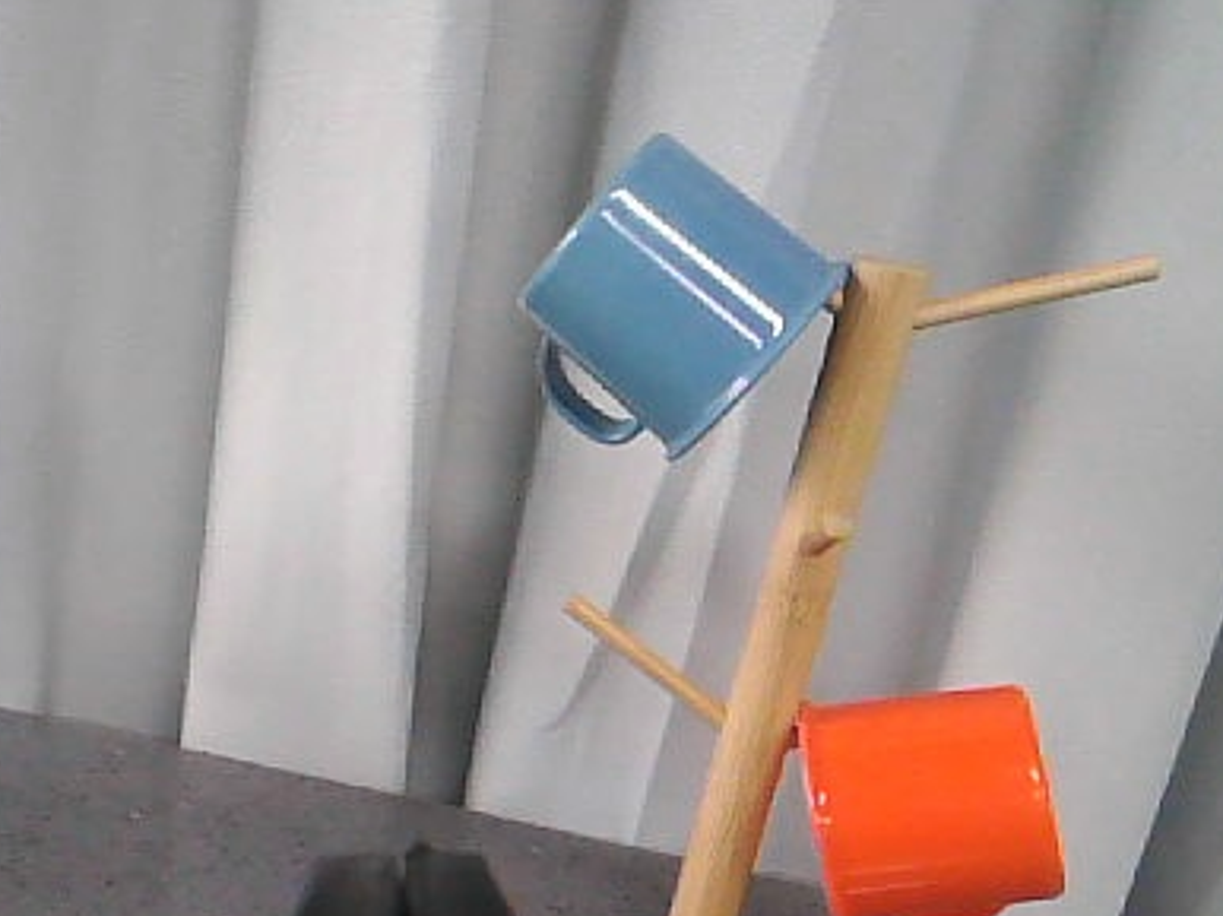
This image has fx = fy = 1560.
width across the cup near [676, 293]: 0.066 metres
